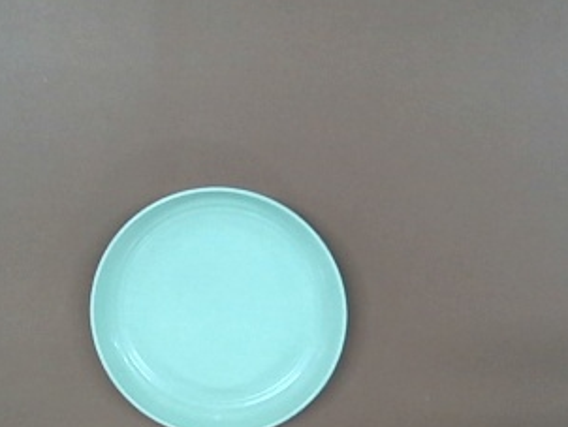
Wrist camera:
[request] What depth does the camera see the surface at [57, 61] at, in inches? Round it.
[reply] 22 in
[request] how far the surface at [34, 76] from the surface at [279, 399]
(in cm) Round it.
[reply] 32 cm
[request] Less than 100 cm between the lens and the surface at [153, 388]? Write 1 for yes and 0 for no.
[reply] 1
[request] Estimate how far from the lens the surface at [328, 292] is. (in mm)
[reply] 563 mm
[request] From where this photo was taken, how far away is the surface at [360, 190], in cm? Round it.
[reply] 57 cm
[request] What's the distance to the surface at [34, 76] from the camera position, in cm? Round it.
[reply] 57 cm
